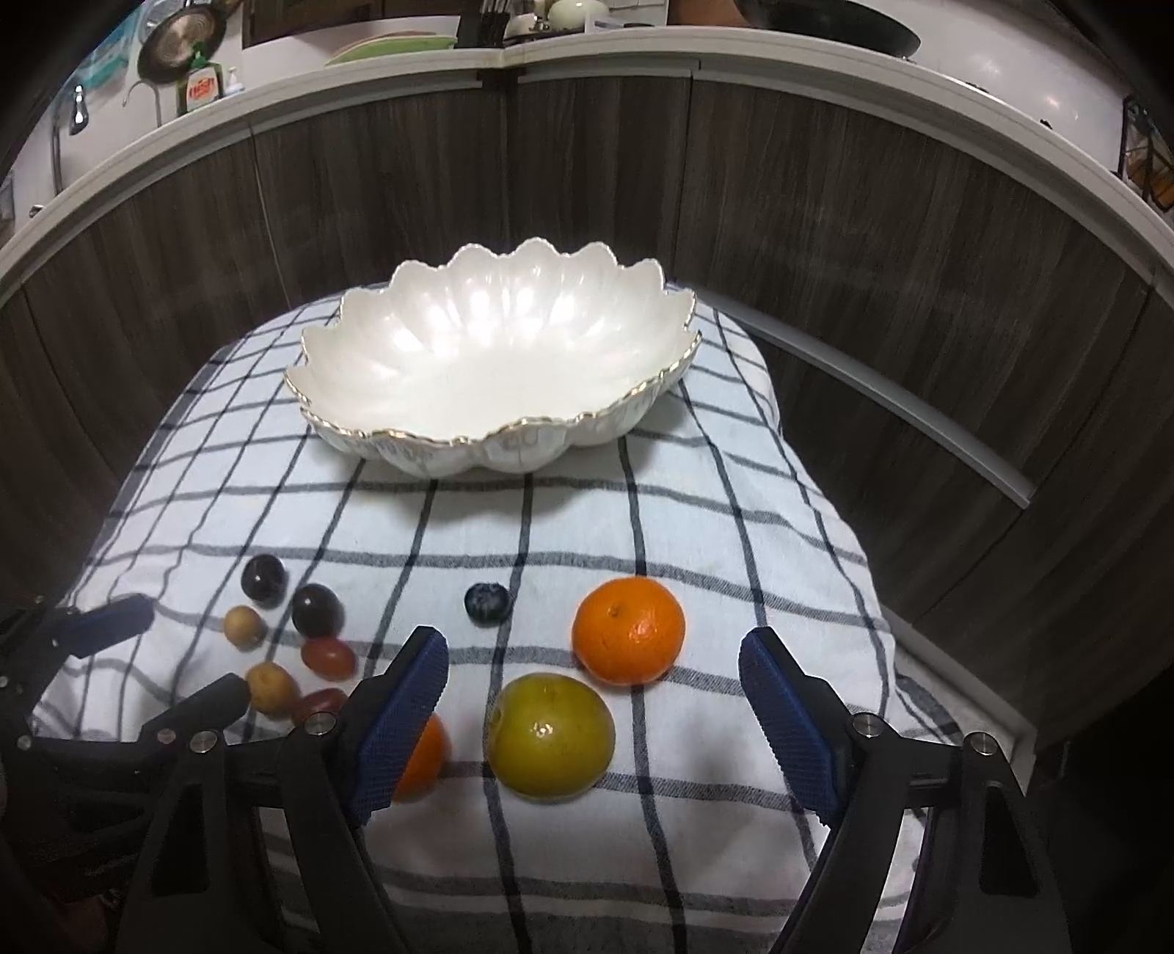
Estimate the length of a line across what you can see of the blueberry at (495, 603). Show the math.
Physical size ≈ 2.2 cm
Opposite edges: (464, 605), (512, 603)
Size in pixels = √((512 − 464)² + (605 − 603)²) = 48 px
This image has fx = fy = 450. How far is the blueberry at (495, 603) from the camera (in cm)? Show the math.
Distance = focal length × physical size ÷ size in pixels = 450 × 2.2 ÷ 48 = 20.6 cm
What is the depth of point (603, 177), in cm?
55.5
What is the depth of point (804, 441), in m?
0.599
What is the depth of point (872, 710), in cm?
15.9
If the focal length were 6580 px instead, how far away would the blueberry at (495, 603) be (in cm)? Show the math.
Distance = focal length × physical size ÷ size in pixels = 6580 × 2.2 ÷ 48 = 301.6 cm
